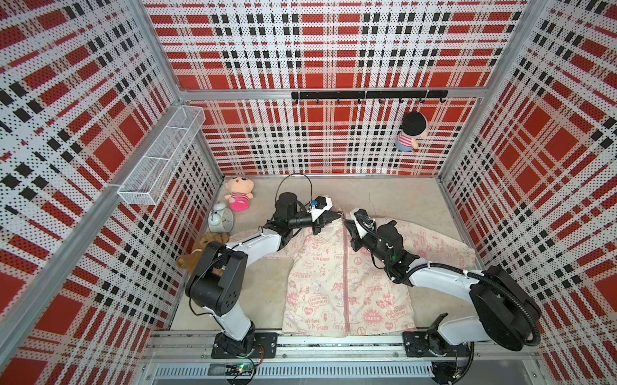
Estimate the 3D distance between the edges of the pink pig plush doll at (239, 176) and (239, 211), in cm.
16.7
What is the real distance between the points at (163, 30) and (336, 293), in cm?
105.8
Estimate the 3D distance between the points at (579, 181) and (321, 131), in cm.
86.8
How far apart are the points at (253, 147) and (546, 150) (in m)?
1.10
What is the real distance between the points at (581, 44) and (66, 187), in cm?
129.5
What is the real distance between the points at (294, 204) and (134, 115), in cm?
55.7
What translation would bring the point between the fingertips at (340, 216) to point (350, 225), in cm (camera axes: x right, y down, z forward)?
3.2, 3.0, -2.5
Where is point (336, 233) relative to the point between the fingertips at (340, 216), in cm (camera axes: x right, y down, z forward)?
-0.7, 6.8, 6.3
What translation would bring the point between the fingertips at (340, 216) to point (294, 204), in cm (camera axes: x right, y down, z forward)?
-14.6, -4.1, -10.3
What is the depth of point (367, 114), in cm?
101.5
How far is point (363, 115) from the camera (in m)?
1.01
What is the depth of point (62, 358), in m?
0.51
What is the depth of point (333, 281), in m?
0.89
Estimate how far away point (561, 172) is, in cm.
65.4
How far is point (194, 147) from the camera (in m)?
1.05
